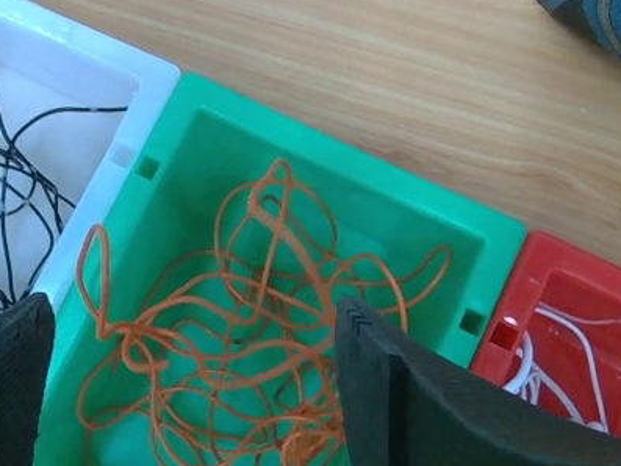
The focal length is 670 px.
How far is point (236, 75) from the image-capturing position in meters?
0.301

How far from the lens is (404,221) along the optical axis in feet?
0.759

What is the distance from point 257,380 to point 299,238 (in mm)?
60

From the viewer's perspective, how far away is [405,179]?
21.9 cm

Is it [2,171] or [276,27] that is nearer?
[2,171]

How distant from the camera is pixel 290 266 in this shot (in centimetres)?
28.2

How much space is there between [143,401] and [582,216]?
0.200m

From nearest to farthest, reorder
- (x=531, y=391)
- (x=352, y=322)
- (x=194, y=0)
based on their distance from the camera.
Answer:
(x=352, y=322) → (x=531, y=391) → (x=194, y=0)

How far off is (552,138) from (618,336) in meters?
0.089

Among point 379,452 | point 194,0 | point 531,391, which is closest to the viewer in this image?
point 379,452

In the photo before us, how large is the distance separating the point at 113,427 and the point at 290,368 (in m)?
0.078

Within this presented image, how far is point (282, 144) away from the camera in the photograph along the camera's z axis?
0.217 meters

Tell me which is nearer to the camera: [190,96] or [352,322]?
[352,322]

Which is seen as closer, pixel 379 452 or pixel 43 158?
pixel 379 452

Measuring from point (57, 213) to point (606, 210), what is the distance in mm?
233

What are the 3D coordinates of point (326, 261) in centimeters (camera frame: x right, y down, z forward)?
(0.5, 1.2, 27.9)

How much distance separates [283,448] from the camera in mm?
258

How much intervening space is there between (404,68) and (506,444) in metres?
0.254

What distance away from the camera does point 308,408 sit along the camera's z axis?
0.261 m

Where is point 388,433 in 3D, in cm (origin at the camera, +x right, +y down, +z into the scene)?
(1.1, 3.0, 10.4)

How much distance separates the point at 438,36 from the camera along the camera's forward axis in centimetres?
30.8

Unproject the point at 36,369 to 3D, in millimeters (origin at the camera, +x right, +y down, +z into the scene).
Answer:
(-54, 27, 128)

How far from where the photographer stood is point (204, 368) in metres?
0.273
